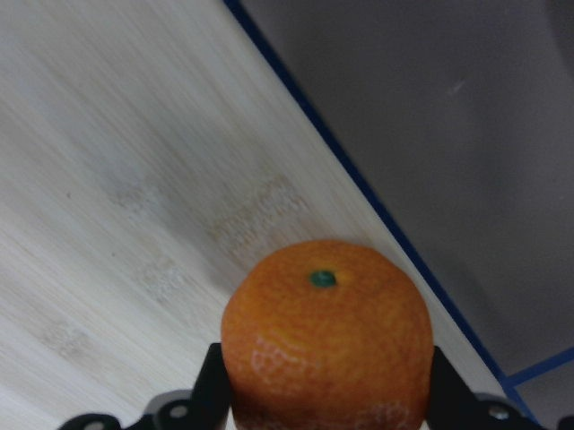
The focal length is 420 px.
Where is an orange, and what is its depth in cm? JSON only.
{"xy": [327, 347], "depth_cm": 11.6}
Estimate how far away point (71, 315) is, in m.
0.174
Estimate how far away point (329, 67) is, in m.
0.137
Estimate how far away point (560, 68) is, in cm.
14.0
